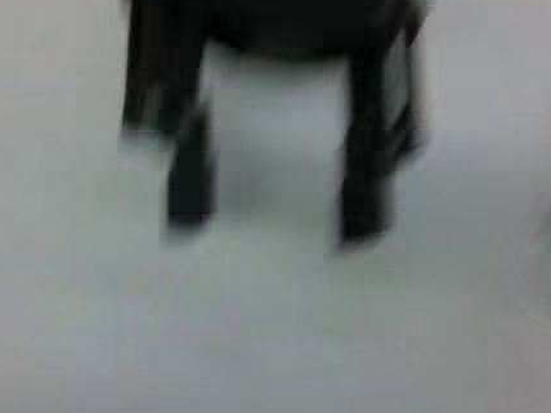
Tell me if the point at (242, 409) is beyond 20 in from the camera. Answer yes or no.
No

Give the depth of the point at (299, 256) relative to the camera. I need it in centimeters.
29.1 cm

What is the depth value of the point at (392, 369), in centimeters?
27.3 cm

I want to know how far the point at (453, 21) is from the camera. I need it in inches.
14.4 in

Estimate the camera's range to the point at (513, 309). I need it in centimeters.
29.2 cm

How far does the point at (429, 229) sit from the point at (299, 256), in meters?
0.054 m

